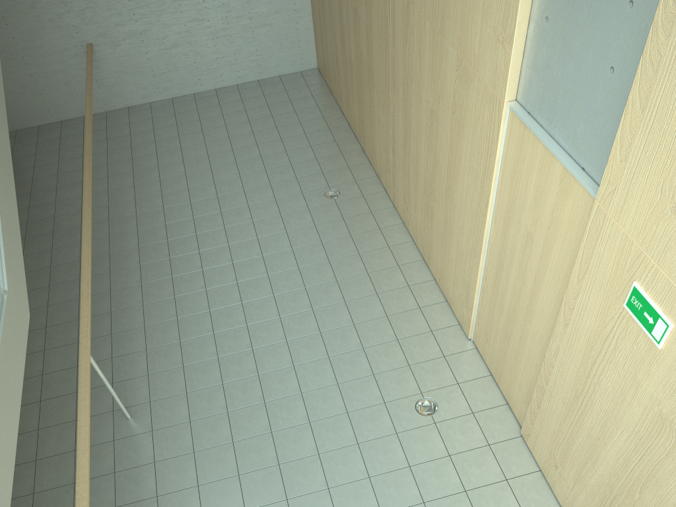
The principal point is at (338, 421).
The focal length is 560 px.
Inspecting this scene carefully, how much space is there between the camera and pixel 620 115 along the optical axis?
2.52m

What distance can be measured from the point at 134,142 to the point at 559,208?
6.49 metres

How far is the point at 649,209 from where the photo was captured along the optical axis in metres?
2.40

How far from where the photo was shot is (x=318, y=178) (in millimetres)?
6686

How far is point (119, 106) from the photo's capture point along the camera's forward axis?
815 cm

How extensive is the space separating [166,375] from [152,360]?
0.84 feet

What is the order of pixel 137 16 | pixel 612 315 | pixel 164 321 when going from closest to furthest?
pixel 612 315, pixel 164 321, pixel 137 16

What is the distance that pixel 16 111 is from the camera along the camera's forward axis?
310 inches

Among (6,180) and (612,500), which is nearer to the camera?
(612,500)

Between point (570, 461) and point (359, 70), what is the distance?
16.6 feet

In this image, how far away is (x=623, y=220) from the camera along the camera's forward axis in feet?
8.44

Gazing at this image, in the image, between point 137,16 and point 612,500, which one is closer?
point 612,500

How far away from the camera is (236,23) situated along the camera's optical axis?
7709mm

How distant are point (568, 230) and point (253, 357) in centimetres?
290

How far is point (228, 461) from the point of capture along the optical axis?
4.47 meters

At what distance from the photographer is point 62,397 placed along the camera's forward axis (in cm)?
501

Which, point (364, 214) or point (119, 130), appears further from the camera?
point (119, 130)

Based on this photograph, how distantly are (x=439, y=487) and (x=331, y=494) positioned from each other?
815 mm

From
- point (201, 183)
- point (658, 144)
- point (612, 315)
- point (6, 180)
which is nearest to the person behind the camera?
point (658, 144)

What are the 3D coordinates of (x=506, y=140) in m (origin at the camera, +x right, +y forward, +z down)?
(1.05, 3.49, -1.75)

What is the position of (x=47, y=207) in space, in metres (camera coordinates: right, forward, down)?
(-3.53, 6.82, -2.60)

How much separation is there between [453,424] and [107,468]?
2803 mm

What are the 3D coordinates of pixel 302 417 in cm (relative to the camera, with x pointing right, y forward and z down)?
(-29, 466, -3)
